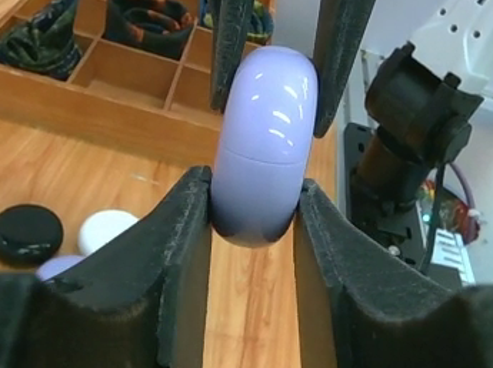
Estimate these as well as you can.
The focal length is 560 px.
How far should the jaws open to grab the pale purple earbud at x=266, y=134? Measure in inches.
0.7 inches
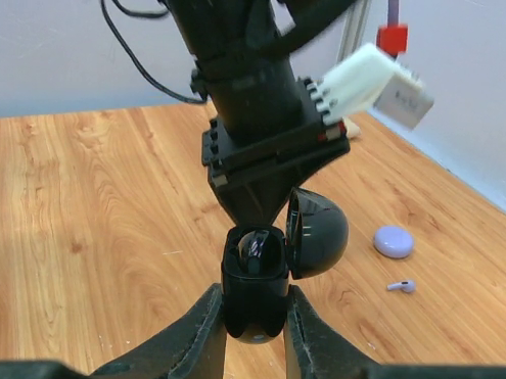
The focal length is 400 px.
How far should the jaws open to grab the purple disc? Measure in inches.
1.9 inches
